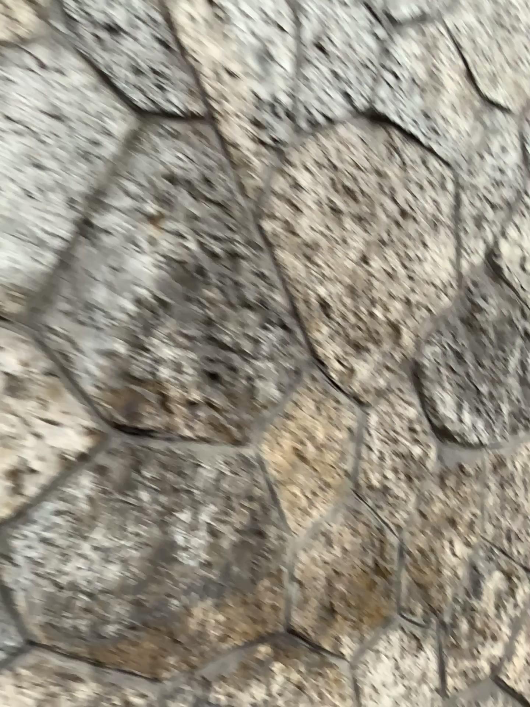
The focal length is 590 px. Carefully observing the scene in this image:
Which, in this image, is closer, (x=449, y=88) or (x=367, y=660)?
(x=367, y=660)

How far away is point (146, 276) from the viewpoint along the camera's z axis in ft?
3.52

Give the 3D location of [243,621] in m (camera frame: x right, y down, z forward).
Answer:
(-0.04, 0.54, 1.15)

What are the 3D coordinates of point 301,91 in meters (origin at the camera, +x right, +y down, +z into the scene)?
(0.08, -0.53, 1.24)

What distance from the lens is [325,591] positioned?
1.23 metres

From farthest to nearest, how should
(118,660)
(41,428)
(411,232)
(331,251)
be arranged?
(411,232) > (331,251) > (118,660) > (41,428)

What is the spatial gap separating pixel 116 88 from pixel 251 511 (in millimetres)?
826

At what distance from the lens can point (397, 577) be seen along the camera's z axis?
1.33m

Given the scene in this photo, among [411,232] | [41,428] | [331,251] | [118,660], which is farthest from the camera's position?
[411,232]

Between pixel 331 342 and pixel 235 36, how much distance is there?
0.65 metres

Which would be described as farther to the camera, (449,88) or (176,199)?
(449,88)

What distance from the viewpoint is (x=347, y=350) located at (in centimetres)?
128

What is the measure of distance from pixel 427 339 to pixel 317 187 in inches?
17.4

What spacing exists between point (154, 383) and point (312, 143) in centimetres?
60

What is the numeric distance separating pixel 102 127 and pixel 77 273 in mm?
263

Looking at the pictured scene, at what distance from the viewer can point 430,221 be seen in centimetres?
140

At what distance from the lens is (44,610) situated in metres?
0.99

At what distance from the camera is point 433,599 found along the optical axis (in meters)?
1.38

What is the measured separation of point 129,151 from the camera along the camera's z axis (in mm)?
1063

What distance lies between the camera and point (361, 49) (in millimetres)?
1311

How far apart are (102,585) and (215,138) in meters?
0.84

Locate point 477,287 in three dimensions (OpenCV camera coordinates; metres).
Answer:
(0.53, -0.15, 1.47)

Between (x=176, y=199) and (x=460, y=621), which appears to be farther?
(x=460, y=621)
